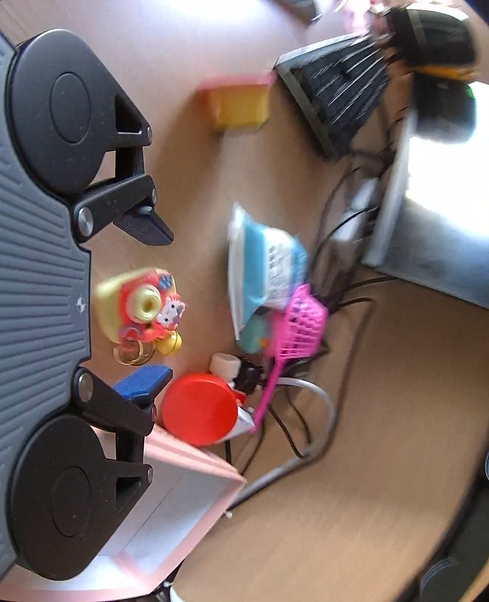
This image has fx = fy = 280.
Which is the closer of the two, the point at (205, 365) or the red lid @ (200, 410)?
the red lid @ (200, 410)

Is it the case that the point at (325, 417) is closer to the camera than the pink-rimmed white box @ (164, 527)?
no

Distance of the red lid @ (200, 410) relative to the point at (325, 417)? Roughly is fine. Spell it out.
nineteen centimetres

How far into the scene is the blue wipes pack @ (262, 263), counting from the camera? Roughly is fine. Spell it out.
twenty-two centimetres

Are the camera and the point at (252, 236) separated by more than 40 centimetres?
no

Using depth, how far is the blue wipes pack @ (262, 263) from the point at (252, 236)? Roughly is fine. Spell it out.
two centimetres

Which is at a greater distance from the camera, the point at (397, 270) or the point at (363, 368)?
the point at (363, 368)

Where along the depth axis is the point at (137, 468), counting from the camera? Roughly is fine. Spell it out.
eight centimetres

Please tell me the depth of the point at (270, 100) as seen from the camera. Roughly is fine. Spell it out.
twenty-three centimetres

